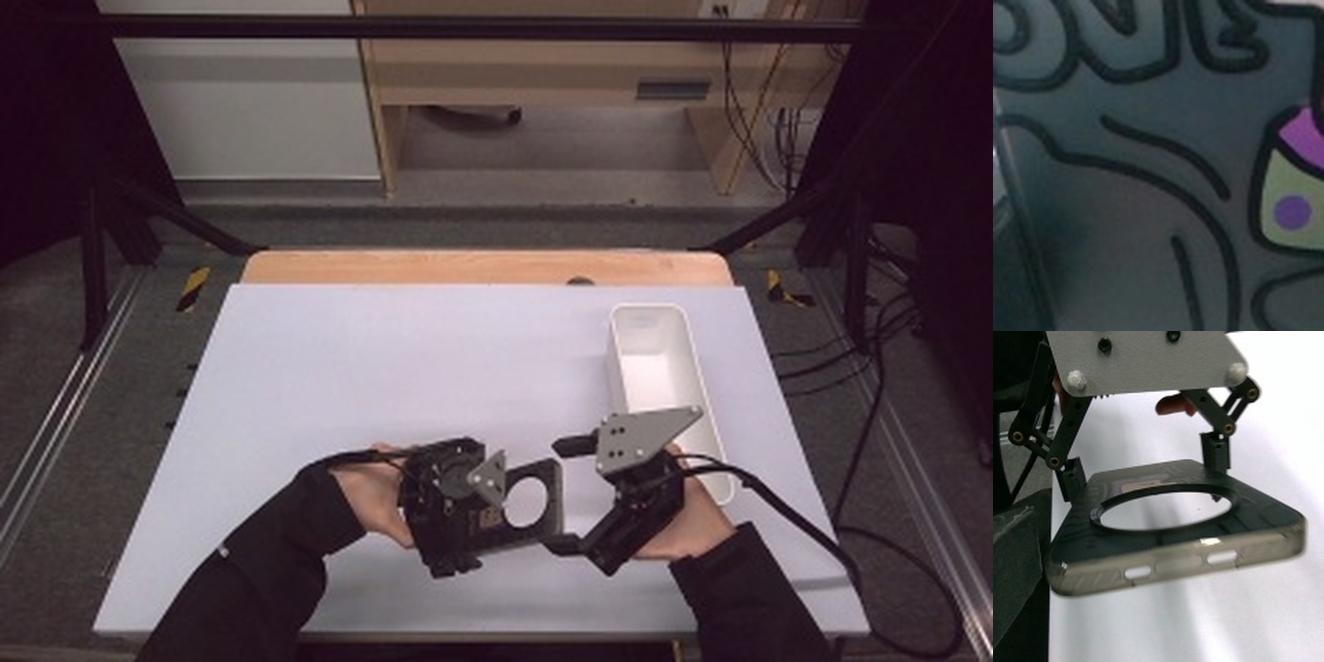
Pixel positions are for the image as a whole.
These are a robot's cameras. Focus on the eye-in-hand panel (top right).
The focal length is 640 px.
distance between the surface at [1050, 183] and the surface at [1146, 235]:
1 centimeter
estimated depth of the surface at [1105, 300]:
8 centimeters
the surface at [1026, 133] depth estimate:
6 centimeters
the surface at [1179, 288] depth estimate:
7 centimeters
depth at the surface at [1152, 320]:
8 centimeters
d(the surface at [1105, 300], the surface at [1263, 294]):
2 centimeters
